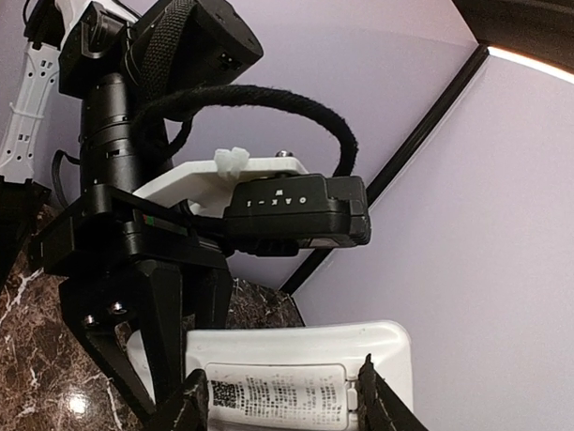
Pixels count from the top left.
Q1. Is pixel <127, 429> nearer the camera than pixel <448, 200> is? (yes/no)
A1. Yes.

Q2. I'd like to know which is nearer the camera: pixel <509, 252> or pixel <484, 401>.
A2. Pixel <484, 401> is in front.

Q3. I'm wondering how far pixel <243, 293> is from pixel <509, 252>. I need it in mm.
A3. My estimate is 628 millimetres.

Q4. please estimate depth for pixel <243, 293>
I need it in mm.
A4. That's 794 millimetres.

